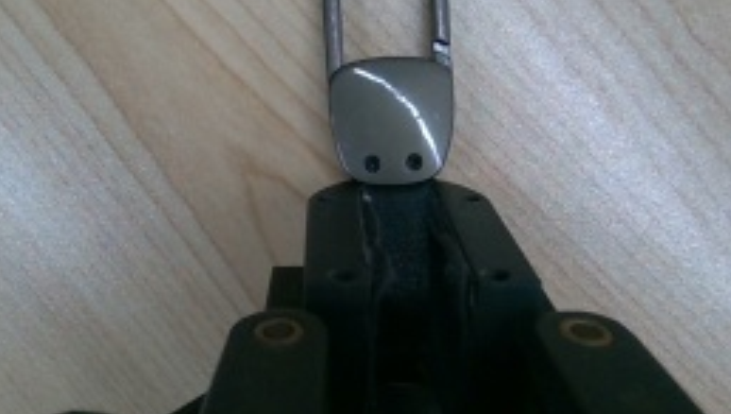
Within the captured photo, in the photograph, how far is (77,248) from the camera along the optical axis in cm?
11.2

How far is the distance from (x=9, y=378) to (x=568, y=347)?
0.10m

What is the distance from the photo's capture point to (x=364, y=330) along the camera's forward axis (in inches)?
2.92

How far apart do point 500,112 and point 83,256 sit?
8.0 centimetres

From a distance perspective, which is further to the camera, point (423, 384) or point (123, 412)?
point (123, 412)

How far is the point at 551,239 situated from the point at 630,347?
0.05 meters

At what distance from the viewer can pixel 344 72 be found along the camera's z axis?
0.08 m

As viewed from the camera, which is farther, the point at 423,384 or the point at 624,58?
the point at 624,58

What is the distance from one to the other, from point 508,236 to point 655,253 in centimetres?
4.6

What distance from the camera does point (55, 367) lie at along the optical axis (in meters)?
0.11

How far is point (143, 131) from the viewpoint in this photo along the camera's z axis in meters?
0.11

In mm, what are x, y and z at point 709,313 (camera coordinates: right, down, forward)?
(61, 19, 112)

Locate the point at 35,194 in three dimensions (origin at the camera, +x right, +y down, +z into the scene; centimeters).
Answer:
(-6.1, -0.2, 11.1)

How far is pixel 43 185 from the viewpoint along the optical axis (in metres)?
0.11

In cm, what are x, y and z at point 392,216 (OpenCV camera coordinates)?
(0.4, 0.1, 8.8)

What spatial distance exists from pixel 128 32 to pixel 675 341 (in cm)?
11.3

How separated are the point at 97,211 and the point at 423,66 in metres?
0.07

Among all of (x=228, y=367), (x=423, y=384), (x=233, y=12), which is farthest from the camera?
(x=233, y=12)

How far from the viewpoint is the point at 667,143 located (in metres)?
0.11

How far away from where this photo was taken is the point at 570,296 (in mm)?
112

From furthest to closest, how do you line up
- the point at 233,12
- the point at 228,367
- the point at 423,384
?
the point at 233,12 → the point at 423,384 → the point at 228,367

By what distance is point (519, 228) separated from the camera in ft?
0.36

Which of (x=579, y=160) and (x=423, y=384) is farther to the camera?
(x=579, y=160)
